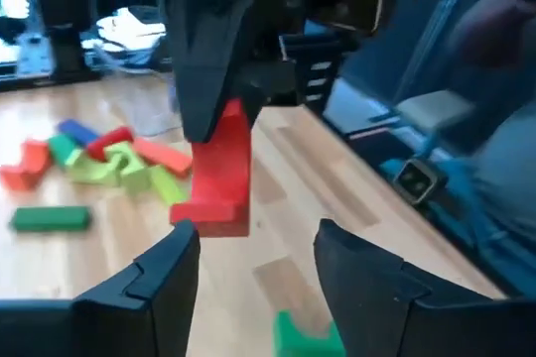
Q1. Suppose two copies of the red block near x=120, y=135 slid sideways at the same speed in opposite directions. Which way, left or right, is the one that exits the photo first going?
A1. left

Q2. Gripper yanks the blue block near x=82, y=135 sideways, camera view: which way does it go, right or left?
A2. right

Q3. If this photo were rotated 90 degrees counterclockwise, would the blue block near x=82, y=135 end up nearer the bottom or top?
A3. bottom

